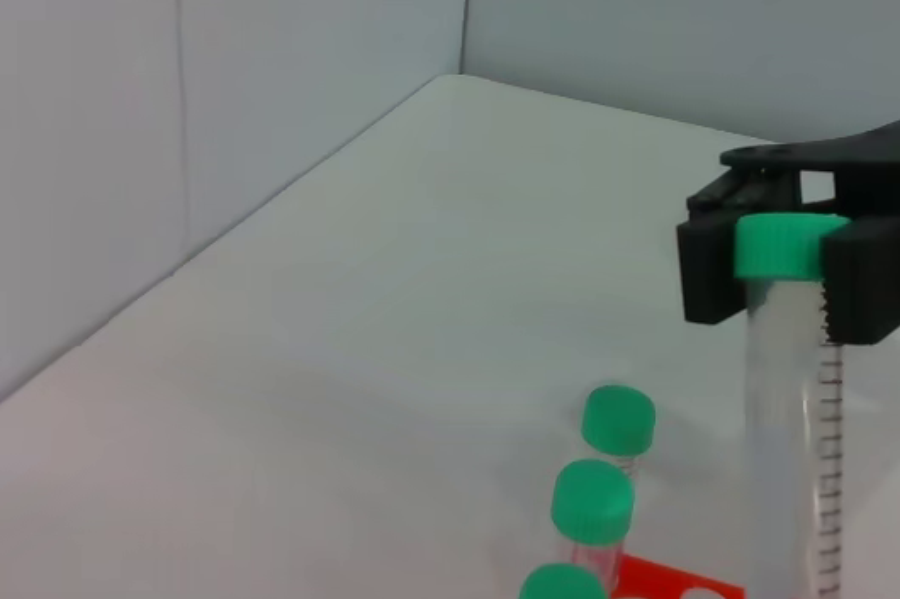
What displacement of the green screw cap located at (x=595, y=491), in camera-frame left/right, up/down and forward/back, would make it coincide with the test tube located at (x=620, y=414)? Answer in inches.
0.4 inches right, 0.5 inches up, 1.3 inches forward

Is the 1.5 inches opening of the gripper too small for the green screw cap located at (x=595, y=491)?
no

